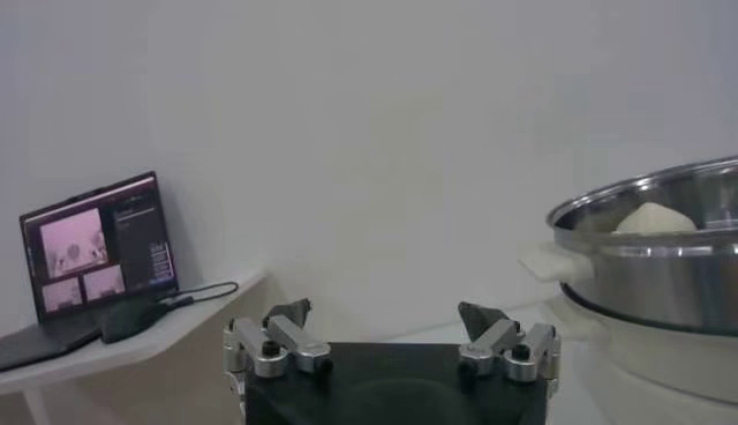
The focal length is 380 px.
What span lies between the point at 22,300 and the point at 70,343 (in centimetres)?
53.4

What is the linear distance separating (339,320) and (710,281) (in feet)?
2.02

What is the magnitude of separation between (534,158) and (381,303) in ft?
1.30

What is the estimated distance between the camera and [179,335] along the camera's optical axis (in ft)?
1.62

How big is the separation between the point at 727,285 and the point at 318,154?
0.63 metres

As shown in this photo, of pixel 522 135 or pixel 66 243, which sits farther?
pixel 66 243

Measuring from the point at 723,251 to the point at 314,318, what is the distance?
0.66 metres

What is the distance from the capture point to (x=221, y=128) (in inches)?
30.96

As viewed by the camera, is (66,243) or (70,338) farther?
(66,243)

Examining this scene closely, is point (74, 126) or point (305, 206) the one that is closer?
point (305, 206)

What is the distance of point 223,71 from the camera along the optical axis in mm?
778

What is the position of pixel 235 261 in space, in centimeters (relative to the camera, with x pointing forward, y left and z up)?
(79.9, 28.0, -9.0)

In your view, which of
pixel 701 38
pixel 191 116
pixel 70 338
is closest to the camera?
pixel 70 338

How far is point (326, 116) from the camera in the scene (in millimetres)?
748

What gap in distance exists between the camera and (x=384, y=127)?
2.399ft

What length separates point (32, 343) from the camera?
2.066ft

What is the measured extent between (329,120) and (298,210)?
7.44 inches

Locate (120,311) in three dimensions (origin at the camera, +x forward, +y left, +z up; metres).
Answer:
(0.550, 0.362, -0.134)

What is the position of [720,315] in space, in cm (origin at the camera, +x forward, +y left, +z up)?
(25.2, -23.4, -6.5)

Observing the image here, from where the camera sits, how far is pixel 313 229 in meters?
0.77

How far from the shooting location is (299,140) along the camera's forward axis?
76.0 centimetres

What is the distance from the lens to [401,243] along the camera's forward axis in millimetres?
741

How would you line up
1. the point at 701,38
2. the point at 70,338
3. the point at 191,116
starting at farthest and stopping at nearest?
the point at 191,116 > the point at 701,38 > the point at 70,338
